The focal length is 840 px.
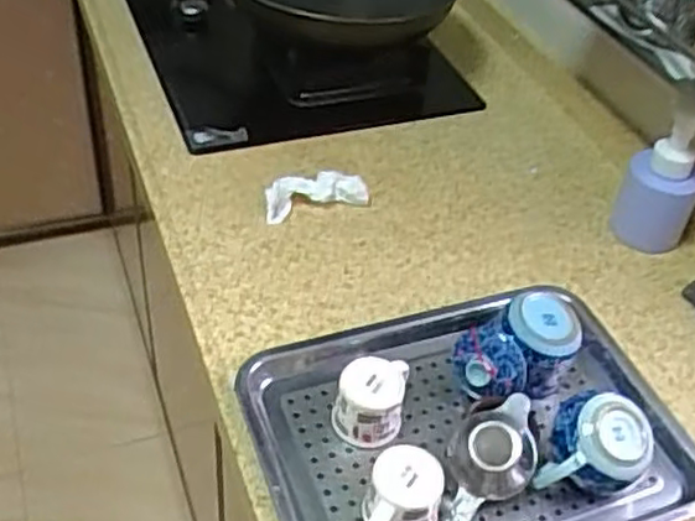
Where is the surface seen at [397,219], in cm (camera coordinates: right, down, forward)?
(5.7, -4.7, 96.4)

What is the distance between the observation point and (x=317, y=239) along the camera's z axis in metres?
0.935

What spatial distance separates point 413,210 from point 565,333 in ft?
0.965

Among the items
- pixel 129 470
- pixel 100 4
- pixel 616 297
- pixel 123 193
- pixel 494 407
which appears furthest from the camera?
pixel 123 193

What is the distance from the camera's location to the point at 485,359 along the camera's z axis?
2.363 feet

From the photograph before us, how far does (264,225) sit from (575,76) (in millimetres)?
474

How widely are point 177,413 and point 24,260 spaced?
22.64 inches

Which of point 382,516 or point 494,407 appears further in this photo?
point 494,407

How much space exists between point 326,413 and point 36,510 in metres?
1.003

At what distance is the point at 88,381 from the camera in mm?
1739

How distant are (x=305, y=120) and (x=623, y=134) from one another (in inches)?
16.42

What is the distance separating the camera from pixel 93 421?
165.8 centimetres

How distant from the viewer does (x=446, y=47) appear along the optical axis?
1195 millimetres

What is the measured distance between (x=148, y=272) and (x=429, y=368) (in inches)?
49.19

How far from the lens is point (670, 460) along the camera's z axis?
71.7cm

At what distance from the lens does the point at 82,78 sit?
175.3 centimetres

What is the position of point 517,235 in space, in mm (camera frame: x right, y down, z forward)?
(195, -28, 955)

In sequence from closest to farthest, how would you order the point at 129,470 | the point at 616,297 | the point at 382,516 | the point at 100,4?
1. the point at 382,516
2. the point at 616,297
3. the point at 100,4
4. the point at 129,470

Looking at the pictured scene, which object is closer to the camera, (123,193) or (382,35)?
(382,35)

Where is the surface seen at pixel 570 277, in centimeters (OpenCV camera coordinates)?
(24.6, 1.9, 91.7)

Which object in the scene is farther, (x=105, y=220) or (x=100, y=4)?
(x=105, y=220)

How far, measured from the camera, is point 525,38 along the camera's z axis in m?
1.235

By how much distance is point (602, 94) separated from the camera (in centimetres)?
105.7
